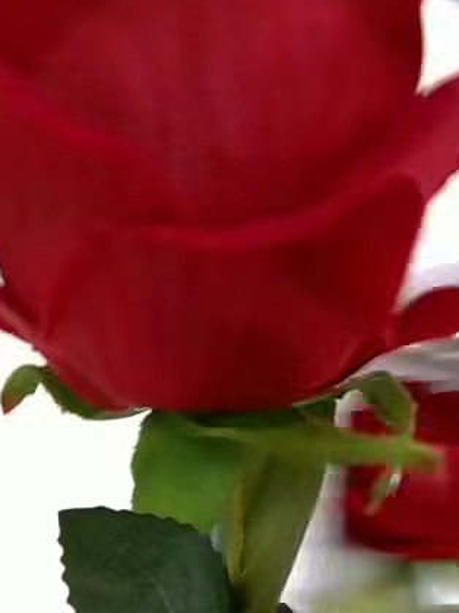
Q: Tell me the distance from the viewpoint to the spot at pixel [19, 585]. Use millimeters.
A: About 215 mm.
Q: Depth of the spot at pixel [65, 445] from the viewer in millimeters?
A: About 230 mm.
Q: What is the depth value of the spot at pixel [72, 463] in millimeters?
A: About 230 mm.
